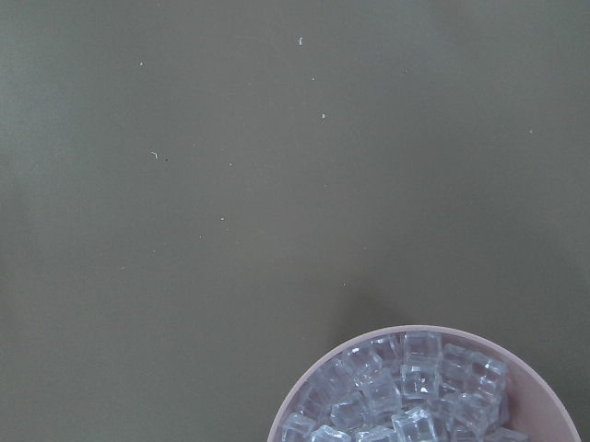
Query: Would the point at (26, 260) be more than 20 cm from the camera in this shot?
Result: Yes.
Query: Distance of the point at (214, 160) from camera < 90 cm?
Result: Yes.
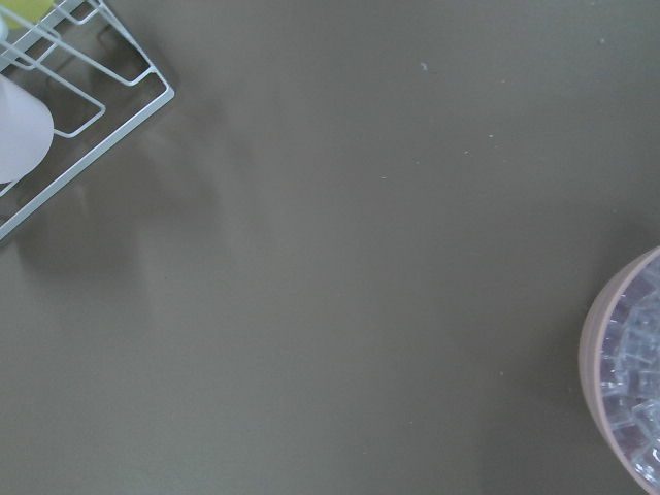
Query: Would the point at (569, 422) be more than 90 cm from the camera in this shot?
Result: No.
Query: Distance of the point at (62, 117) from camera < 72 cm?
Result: Yes.
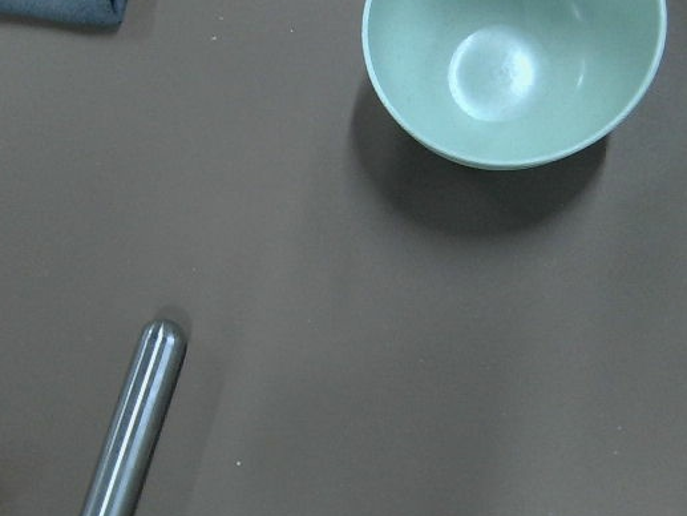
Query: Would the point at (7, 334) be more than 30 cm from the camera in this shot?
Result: Yes.
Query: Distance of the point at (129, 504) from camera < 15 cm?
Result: No.
